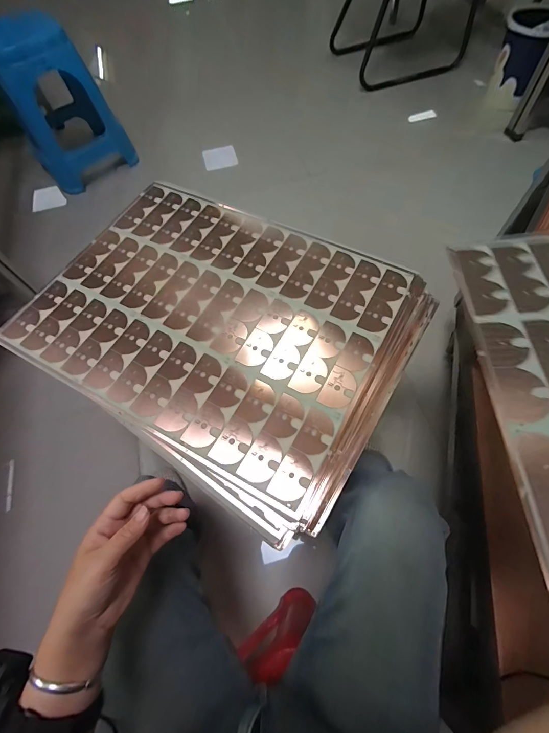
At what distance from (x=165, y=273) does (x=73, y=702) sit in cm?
50.7

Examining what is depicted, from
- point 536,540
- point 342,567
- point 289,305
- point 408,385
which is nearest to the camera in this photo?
point 536,540

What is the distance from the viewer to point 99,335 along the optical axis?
1.654ft

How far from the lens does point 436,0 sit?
1667 millimetres

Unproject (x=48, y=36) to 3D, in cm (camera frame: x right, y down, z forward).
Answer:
(-73.1, -107.0, 113.2)

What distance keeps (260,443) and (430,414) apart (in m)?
0.690

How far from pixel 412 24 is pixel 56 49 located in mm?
1716

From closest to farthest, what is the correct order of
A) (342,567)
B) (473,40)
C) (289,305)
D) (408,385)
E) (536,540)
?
(536,540) < (342,567) < (289,305) < (408,385) < (473,40)

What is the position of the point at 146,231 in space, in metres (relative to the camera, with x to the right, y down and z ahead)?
(-0.221, -0.235, 0.594)

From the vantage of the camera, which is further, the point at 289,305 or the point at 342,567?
the point at 289,305

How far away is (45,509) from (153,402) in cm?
78.9

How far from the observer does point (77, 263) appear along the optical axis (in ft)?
1.862

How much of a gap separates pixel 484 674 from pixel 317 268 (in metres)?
0.634

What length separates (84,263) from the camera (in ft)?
1.867

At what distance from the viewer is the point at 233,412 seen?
1.436 feet

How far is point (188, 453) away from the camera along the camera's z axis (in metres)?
0.420

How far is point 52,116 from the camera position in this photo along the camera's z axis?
1609 mm

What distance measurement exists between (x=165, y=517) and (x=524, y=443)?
1.165ft

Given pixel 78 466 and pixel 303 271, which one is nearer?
pixel 303 271

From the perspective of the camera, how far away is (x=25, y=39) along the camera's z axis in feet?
3.642

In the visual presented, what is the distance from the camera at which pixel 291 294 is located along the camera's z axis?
513mm

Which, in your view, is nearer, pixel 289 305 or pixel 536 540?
pixel 536 540

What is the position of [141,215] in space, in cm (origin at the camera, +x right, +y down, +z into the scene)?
(-24.1, -27.5, 62.3)
